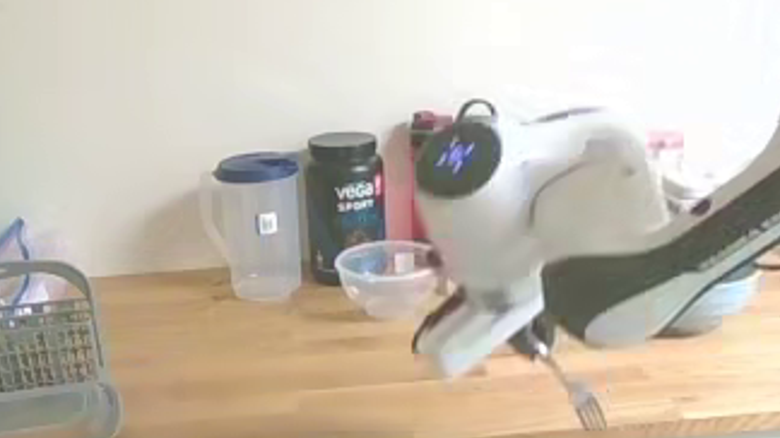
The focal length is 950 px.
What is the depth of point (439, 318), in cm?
82.3
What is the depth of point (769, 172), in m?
0.598
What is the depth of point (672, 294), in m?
0.650
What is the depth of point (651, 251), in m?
0.638
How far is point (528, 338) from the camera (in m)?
0.925
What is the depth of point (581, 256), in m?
0.663
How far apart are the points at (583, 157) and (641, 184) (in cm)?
4.5
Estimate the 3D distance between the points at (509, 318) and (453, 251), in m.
0.155
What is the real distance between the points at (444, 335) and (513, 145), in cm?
20.7
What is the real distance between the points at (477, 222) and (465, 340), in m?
0.183
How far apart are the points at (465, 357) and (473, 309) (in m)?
0.055
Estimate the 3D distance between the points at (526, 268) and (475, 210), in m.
0.104
